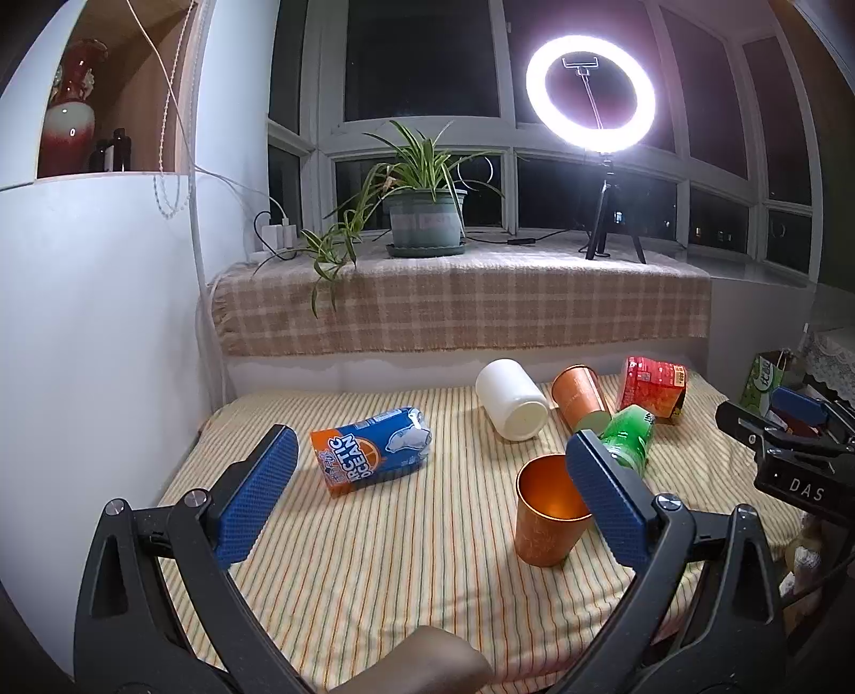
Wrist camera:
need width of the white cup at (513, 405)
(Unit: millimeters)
71

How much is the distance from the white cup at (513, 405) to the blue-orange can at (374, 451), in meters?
0.161

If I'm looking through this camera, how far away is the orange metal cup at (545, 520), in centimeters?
18.5

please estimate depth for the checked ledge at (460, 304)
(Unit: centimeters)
47.8

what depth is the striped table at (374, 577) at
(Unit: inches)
8.5

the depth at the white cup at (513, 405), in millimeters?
357

